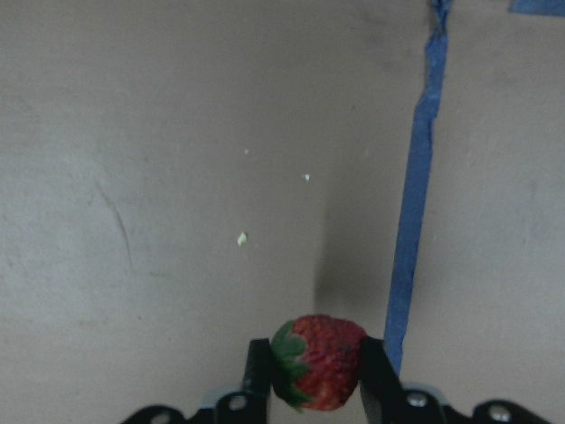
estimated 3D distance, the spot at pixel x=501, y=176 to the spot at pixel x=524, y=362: 106 mm.
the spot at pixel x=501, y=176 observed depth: 210 mm.
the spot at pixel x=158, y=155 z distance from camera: 208 mm.
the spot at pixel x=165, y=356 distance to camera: 228 mm.
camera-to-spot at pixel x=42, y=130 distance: 205 mm.
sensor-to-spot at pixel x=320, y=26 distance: 197 mm.
